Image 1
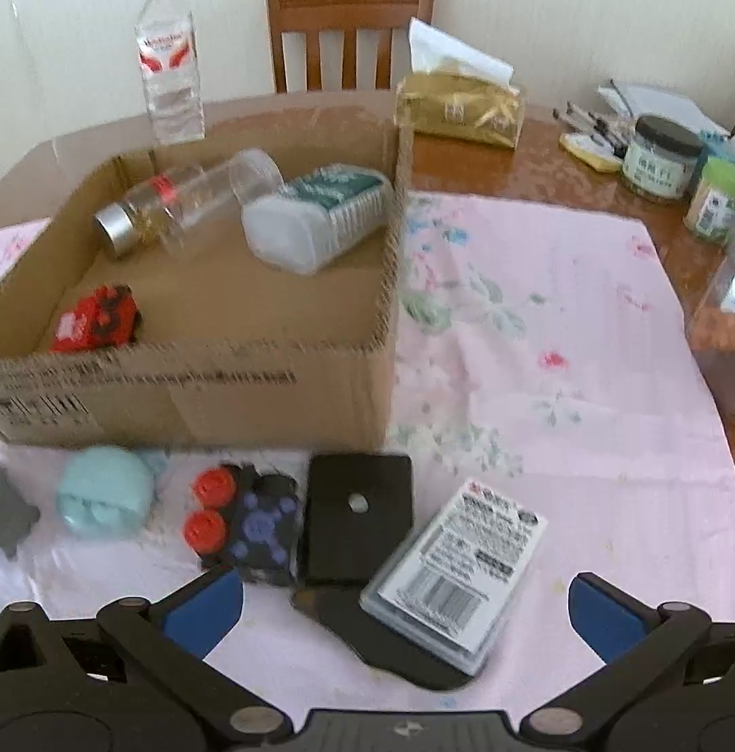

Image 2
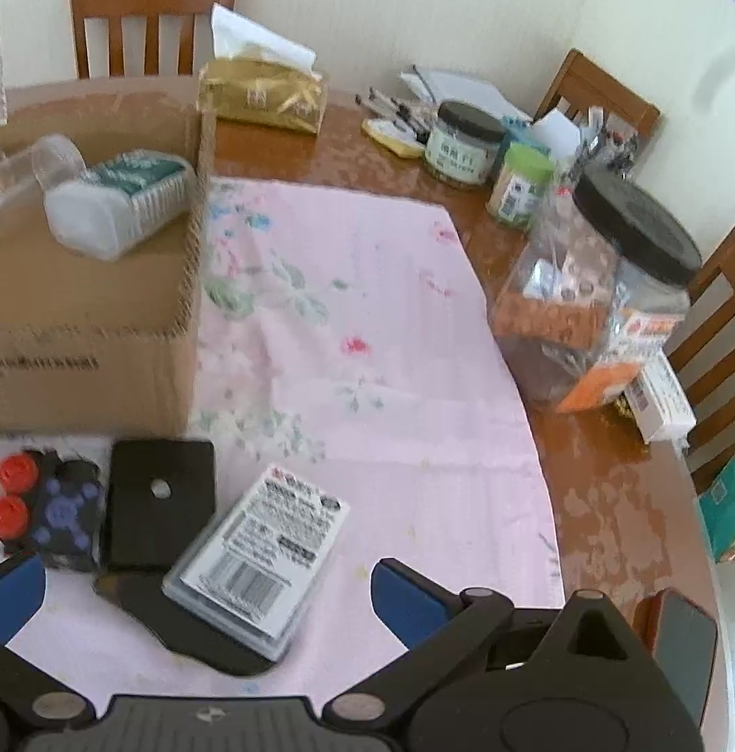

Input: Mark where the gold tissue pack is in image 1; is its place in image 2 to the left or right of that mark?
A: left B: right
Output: A: left
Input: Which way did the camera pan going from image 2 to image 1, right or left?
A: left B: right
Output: A: left
